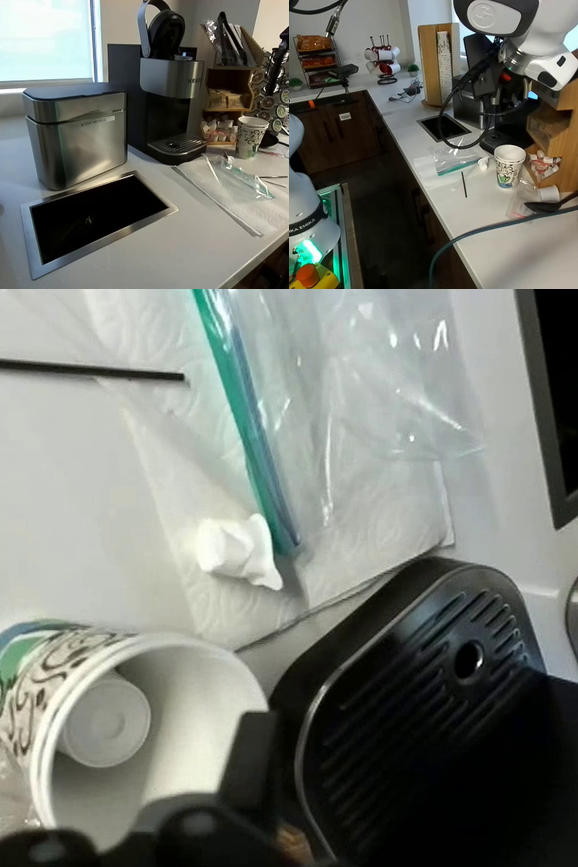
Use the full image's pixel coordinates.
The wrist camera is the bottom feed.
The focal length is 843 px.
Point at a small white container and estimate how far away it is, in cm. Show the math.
Location: (230, 550)
Endpoints: (194, 559), (273, 551)
Span in the image = sqrt((273 - 194)^2 + (559 - 551)^2) = 79 px
Real span: about 4.1 cm
Depth = focal length * real span / span in the image = 843 * 4.1 / 79 = 43.8 cm
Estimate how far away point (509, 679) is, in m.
0.543
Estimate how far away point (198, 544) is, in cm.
41.8
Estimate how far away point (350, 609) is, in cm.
48.8
